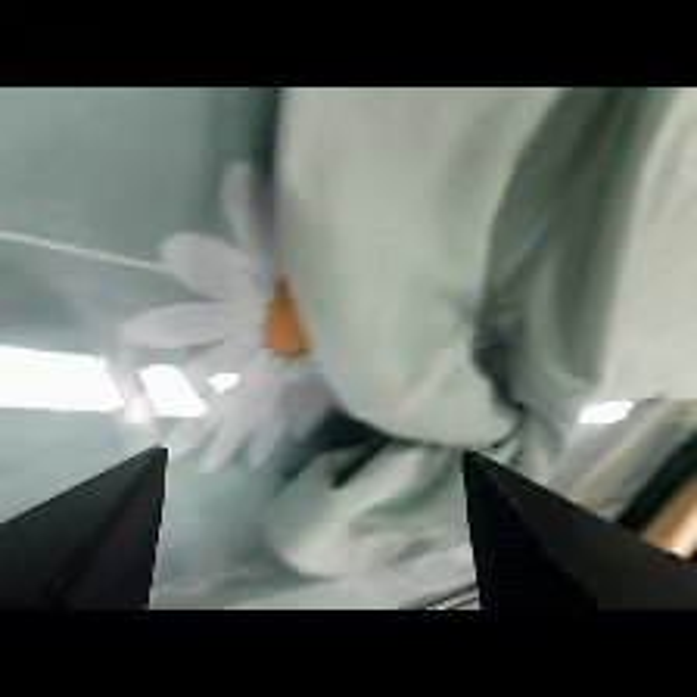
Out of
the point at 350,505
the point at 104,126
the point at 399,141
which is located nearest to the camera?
the point at 104,126

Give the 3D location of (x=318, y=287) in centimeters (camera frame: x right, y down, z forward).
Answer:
(-0.2, -2.1, 21.6)

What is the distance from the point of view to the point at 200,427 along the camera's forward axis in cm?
21.9

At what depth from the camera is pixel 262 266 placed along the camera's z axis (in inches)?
7.76

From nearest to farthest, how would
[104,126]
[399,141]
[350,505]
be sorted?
[104,126] → [399,141] → [350,505]

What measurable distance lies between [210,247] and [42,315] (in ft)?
0.140

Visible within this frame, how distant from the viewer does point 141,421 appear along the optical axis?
0.201 m

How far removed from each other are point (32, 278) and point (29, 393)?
0.098ft

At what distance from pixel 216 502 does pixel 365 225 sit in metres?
0.104

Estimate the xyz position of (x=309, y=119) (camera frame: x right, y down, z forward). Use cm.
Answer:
(-0.4, -5.8, 17.9)

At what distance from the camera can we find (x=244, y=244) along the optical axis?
0.189 metres

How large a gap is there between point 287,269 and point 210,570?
0.418ft

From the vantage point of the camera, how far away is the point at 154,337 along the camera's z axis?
0.187m

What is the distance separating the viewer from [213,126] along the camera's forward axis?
162 millimetres

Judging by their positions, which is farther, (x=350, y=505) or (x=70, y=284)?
(x=350, y=505)

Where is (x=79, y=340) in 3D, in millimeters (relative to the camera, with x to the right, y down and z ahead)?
(-56, -5, 172)

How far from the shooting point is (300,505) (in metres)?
0.275

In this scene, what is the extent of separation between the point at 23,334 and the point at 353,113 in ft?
0.311

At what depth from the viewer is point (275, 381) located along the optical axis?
0.229 m

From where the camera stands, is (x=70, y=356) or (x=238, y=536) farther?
(x=238, y=536)

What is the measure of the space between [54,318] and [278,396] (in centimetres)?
8.7

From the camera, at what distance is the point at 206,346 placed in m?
0.201

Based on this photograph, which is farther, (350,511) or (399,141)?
(350,511)
